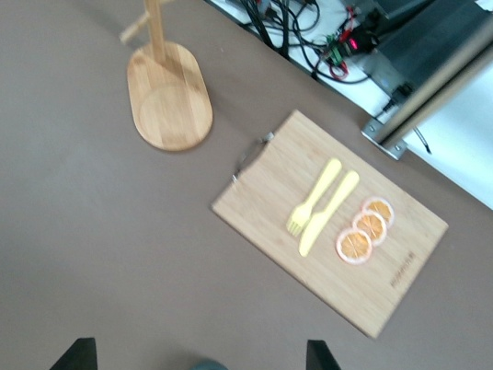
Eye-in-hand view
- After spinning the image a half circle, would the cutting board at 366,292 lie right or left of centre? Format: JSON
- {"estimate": "left"}
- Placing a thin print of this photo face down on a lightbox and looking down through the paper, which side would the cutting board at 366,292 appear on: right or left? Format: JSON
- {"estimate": "left"}
